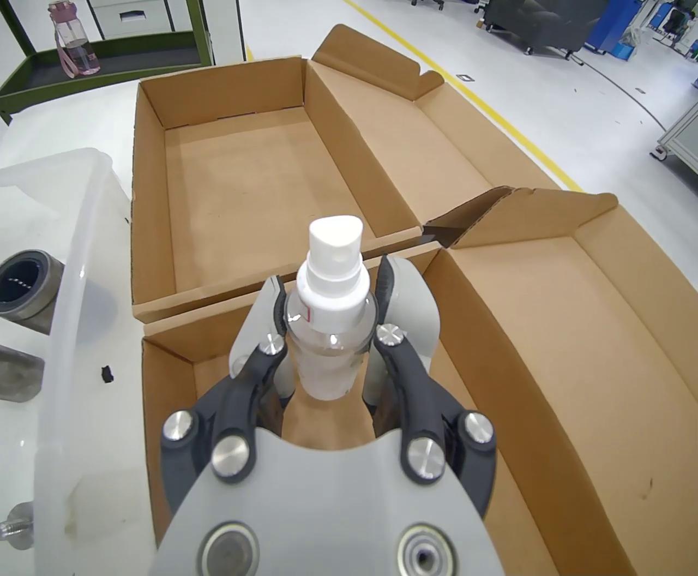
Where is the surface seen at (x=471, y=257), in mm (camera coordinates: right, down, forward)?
(98, -13, 196)

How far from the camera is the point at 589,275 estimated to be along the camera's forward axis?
244 mm

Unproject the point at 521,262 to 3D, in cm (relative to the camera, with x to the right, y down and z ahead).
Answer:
(15.0, -1.0, 21.5)

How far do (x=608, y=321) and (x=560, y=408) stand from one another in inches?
5.15

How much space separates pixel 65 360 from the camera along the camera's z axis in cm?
11.5

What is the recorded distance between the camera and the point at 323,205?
29.4 cm

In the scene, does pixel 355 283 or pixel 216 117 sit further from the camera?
pixel 216 117

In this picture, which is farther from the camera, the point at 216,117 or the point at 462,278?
the point at 216,117

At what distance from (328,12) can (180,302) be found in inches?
131.49

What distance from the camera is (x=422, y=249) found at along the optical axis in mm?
191

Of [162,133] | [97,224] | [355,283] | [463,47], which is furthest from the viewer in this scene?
[463,47]

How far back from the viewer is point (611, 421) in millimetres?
150

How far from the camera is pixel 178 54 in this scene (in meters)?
0.861

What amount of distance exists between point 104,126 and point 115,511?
0.466 metres

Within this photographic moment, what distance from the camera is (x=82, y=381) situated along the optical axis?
7.72 inches

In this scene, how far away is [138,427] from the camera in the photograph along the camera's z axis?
18.5 cm

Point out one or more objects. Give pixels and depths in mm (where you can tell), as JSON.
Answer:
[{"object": "green cart", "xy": [108, 59], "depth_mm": 827}, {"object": "small clear spray bottle", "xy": [330, 306]}]

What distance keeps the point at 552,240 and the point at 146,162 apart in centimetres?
41.6
